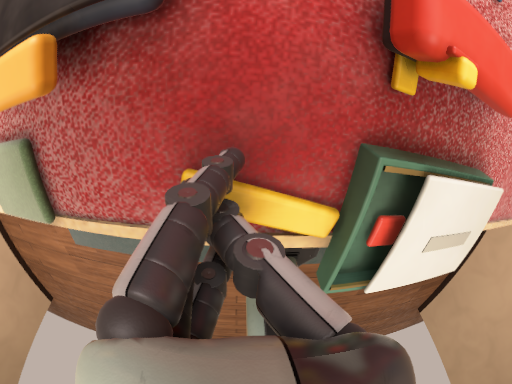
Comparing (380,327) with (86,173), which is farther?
(380,327)

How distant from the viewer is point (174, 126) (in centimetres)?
13.5

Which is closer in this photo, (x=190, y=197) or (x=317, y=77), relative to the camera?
(x=190, y=197)

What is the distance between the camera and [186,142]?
14.1 cm

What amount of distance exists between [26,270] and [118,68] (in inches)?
128.68

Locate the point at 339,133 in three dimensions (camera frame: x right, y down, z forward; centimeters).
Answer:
(6.0, -4.2, 14.3)

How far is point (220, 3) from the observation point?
0.309 feet

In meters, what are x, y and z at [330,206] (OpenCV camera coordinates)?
(0.064, 0.012, 0.175)

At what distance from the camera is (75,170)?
5.67 inches

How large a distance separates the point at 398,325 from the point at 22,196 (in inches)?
166.81

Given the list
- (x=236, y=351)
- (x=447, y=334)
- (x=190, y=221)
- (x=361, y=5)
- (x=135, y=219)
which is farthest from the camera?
(x=447, y=334)

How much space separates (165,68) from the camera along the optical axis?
0.114m

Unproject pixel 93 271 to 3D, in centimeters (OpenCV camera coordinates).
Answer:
(-143.2, 70.1, 141.7)

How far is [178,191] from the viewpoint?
0.252 ft

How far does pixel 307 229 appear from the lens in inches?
6.74

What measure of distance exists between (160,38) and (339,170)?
160 millimetres

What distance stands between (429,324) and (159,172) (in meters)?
3.670

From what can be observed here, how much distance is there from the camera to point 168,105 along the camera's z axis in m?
0.127

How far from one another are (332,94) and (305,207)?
8.5 centimetres

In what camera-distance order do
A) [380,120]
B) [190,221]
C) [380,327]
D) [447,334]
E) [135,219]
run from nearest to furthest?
[190,221] → [380,120] → [135,219] → [447,334] → [380,327]

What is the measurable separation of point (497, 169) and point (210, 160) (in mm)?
376

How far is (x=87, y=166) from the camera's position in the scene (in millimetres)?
144

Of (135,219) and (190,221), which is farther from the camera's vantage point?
(135,219)
